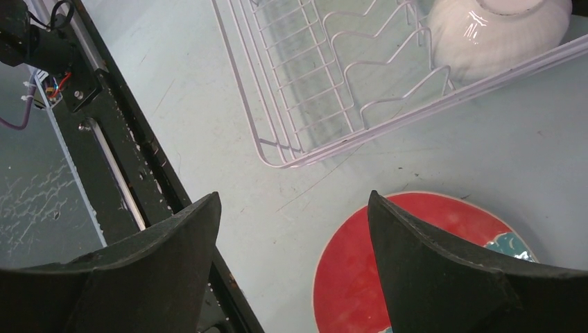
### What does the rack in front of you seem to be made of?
Coated metal wire

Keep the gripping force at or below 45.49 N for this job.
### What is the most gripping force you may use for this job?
45.49 N

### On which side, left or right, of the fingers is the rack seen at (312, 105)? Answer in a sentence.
To grasp the rack seen at (312, 105), the jaws have to slide right.

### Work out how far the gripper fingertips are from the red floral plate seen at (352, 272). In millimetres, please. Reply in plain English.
Distance from the fingertips to the red floral plate seen at (352, 272): 204 millimeters.

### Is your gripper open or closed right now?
Open

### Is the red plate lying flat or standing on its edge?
The red plate is lying flat on the table.

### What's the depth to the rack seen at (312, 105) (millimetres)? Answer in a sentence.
Seen from the camera, the rack seen at (312, 105) lies at a depth of 375 millimeters.

